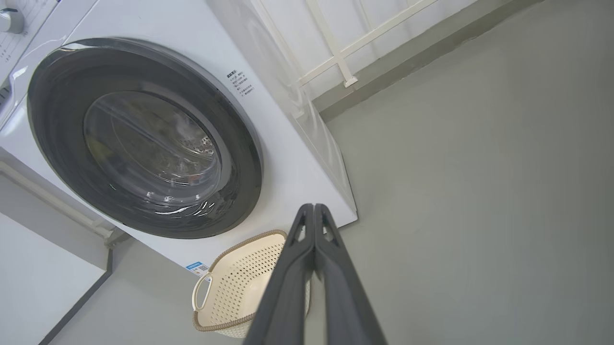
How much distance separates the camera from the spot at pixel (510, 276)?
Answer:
37.6 centimetres
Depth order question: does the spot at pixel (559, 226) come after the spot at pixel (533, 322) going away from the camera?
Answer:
yep
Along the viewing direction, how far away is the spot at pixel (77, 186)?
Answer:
50.2 centimetres
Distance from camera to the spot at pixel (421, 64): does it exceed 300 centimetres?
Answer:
nope
